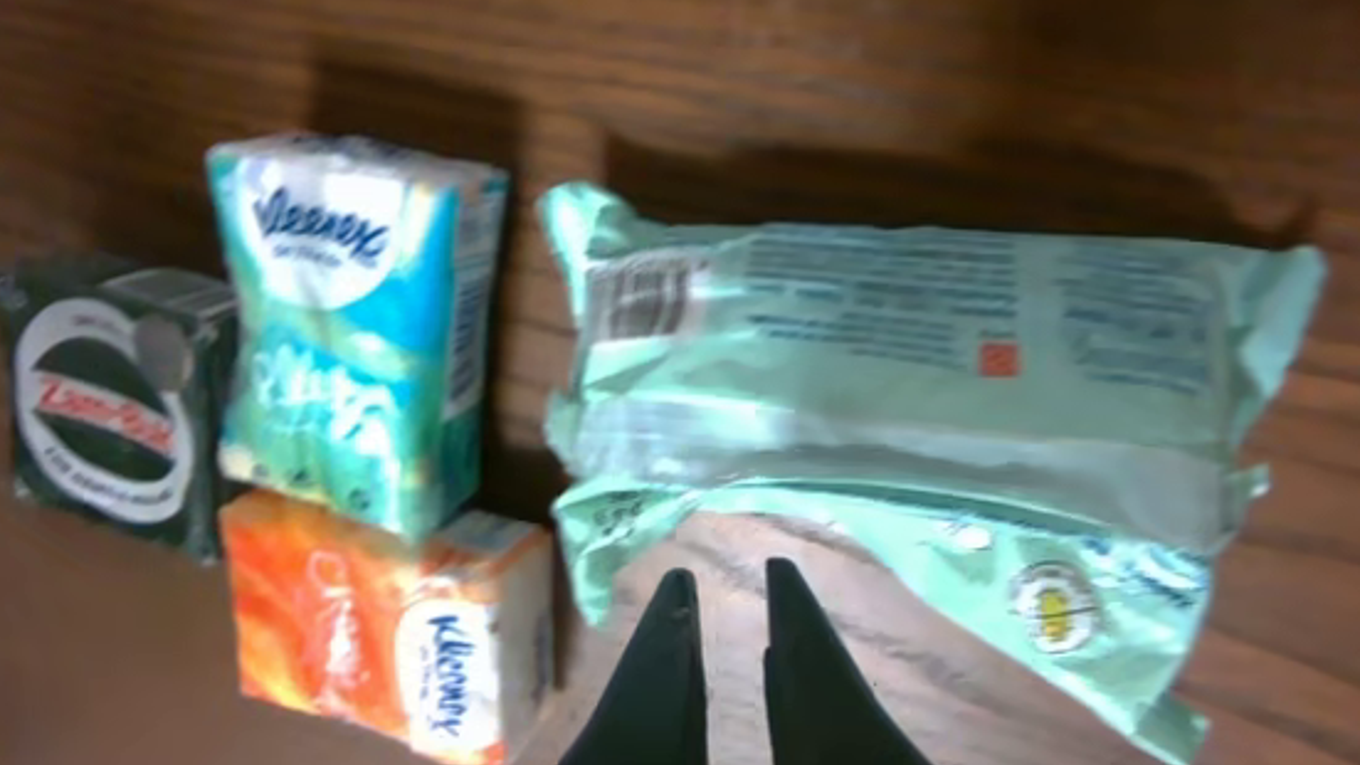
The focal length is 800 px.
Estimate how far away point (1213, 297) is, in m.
0.116
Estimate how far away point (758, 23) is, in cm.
14.3
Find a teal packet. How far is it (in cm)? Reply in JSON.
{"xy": [966, 393], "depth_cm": 11.2}
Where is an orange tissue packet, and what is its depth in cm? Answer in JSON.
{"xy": [396, 635], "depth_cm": 16.7}
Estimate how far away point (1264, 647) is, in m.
0.145
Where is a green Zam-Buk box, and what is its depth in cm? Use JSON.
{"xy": [119, 329], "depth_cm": 17.8}
